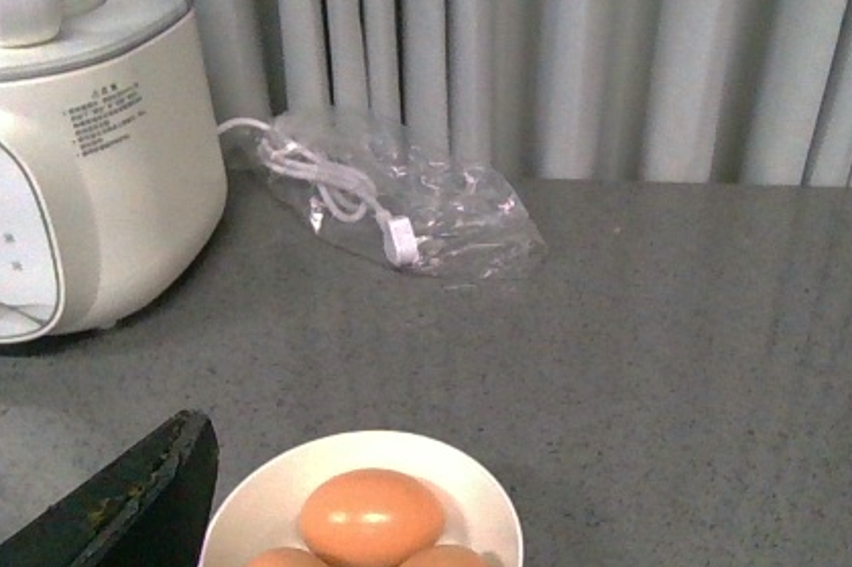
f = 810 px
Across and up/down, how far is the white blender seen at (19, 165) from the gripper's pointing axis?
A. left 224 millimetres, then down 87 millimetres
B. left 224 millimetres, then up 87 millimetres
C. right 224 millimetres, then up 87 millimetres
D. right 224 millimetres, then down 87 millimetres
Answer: A.
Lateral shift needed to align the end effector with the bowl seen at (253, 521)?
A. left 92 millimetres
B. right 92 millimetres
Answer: A.
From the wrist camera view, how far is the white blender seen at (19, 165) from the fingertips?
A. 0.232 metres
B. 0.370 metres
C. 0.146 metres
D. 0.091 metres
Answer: B.
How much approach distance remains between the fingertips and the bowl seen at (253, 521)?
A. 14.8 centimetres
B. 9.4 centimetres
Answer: A.
